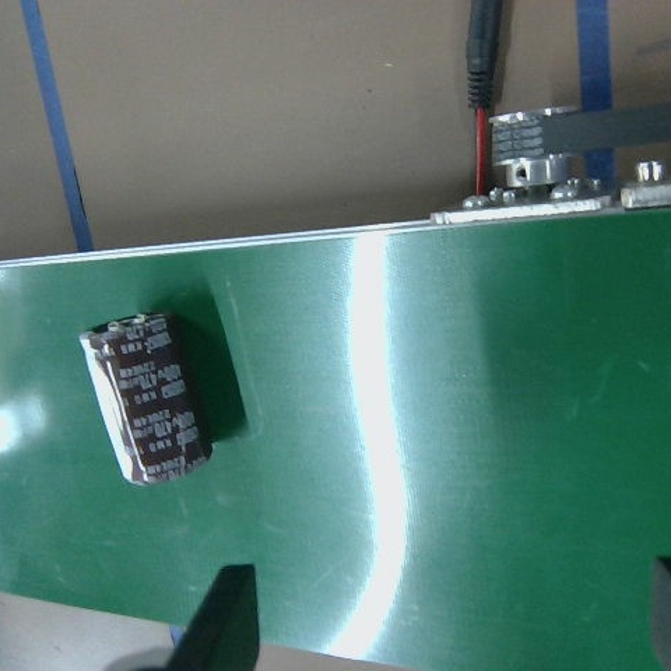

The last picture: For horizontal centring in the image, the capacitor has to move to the right.
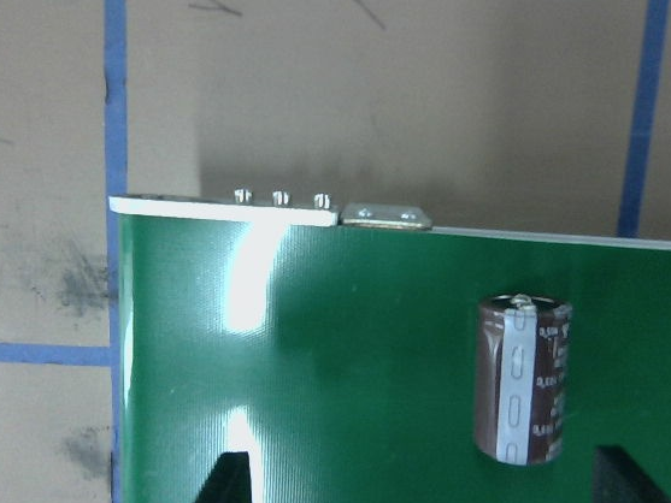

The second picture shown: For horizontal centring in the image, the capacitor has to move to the left.
